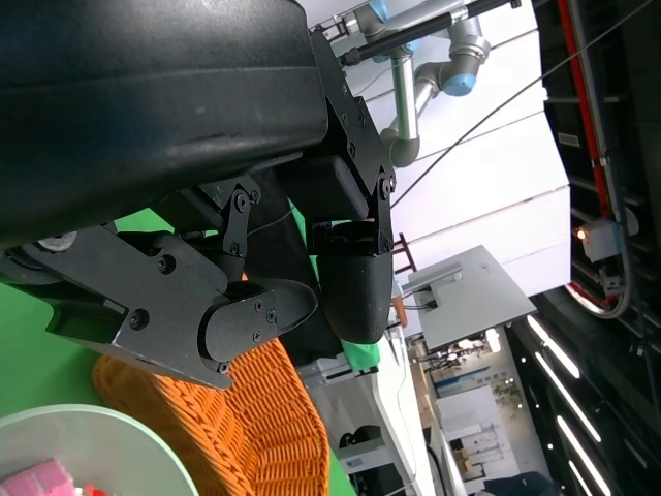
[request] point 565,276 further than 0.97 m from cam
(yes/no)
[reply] yes
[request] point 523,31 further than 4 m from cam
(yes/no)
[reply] no
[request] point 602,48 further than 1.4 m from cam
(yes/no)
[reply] yes
